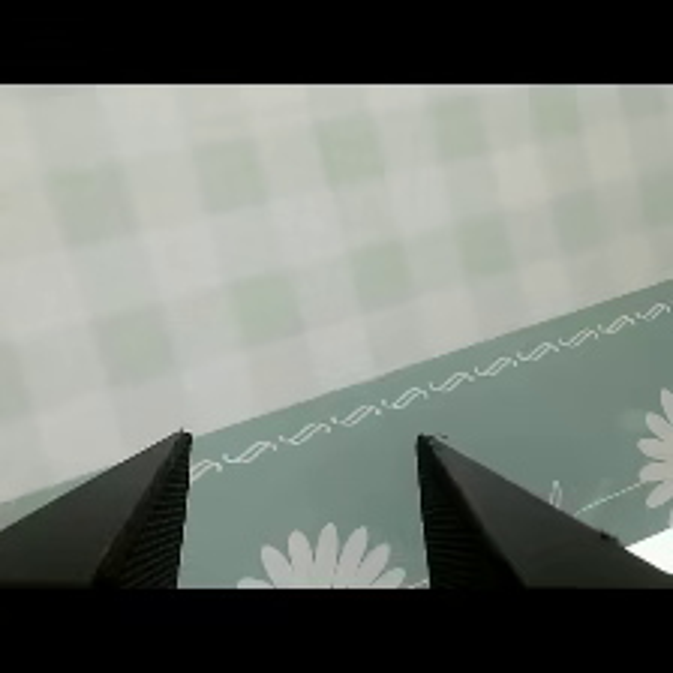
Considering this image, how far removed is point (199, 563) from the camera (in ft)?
1.322

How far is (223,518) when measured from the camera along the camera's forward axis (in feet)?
1.338

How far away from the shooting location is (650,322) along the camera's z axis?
1.701 ft

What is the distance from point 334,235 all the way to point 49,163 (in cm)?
16.3

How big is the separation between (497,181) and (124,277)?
0.812ft

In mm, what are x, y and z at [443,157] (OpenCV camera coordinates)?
(82, -121, 459)

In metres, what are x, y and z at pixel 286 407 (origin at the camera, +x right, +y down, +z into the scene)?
(-0.015, 0.034, 0.422)

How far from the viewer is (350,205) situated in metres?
0.436

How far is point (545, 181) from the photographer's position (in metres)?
0.486

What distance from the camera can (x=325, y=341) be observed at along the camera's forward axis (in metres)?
0.430

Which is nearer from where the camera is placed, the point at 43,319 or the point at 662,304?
the point at 43,319

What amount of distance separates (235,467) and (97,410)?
83mm

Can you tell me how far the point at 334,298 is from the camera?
0.433 m

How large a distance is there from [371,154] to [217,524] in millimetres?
238

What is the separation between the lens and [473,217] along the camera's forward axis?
1.531ft

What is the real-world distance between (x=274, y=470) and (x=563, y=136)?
298 mm

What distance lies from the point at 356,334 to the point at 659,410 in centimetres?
24.4

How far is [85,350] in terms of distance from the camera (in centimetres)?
38.3

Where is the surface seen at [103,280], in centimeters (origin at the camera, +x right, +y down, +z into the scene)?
(-11.2, -3.6, 38.6)
